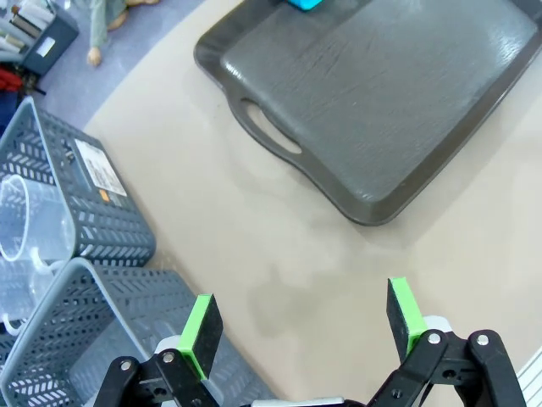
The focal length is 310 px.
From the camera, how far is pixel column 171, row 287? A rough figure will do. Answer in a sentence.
Seen from the camera, pixel column 171, row 287 lies at a depth of 28 centimeters.

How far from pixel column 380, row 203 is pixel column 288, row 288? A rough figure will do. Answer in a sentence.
A straight line from pixel column 288, row 288 to pixel column 380, row 203 would be 12 centimeters long.

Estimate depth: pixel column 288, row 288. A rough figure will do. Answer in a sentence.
In this image, the depth of pixel column 288, row 288 is roughly 29 centimeters.

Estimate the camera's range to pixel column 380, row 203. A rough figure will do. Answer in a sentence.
Relative to the camera, pixel column 380, row 203 sits at a depth of 27 centimeters.

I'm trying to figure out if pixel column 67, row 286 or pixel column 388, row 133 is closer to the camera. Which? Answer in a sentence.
Of pixel column 67, row 286 and pixel column 388, row 133, the lower depth value goes to pixel column 67, row 286.

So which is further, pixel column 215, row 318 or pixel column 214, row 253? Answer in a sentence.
Of pixel column 215, row 318 and pixel column 214, row 253, the one with the larger depth is pixel column 214, row 253.

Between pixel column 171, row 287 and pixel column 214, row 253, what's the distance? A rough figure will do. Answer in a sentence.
The 3D distance between pixel column 171, row 287 and pixel column 214, row 253 comes to 6 centimeters.

